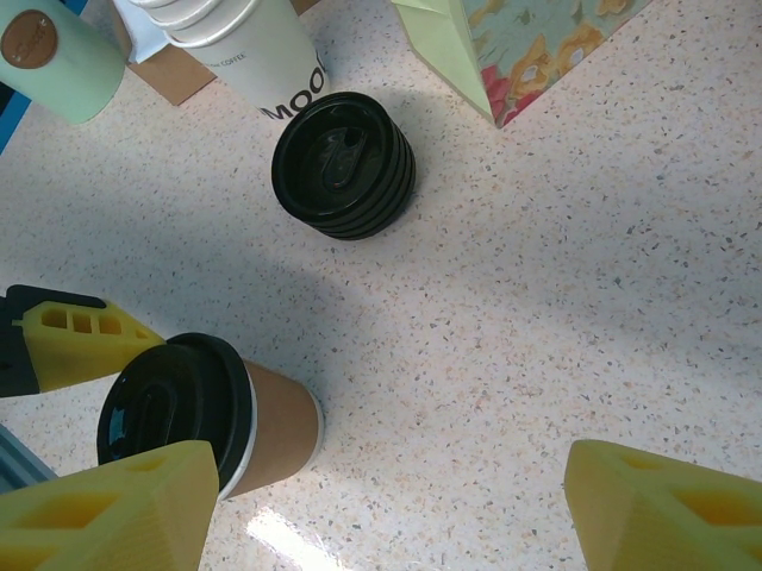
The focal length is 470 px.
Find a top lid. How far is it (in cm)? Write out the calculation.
Position in the image: (335, 154)
Endpoints: (274, 187), (392, 124)
Apparent span = √((392 - 274)² + (187 - 124)²) = 134 px
Physical span ≈ 8.8 cm
Distance = focal length · physical span / apparent span = 470 · 8.8 / 134 = 30.9 cm
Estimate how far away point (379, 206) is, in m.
0.292
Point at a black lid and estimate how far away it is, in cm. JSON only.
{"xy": [183, 389], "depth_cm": 21.8}
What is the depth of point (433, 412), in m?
0.281
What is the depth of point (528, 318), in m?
0.276
